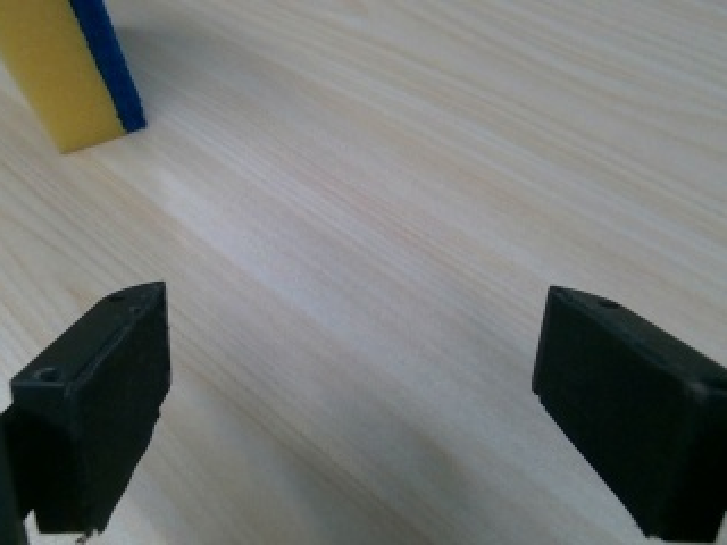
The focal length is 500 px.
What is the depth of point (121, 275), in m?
0.156
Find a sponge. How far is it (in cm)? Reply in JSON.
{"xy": [62, 69], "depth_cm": 15.4}
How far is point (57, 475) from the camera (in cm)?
6.5
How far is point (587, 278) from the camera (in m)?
0.154
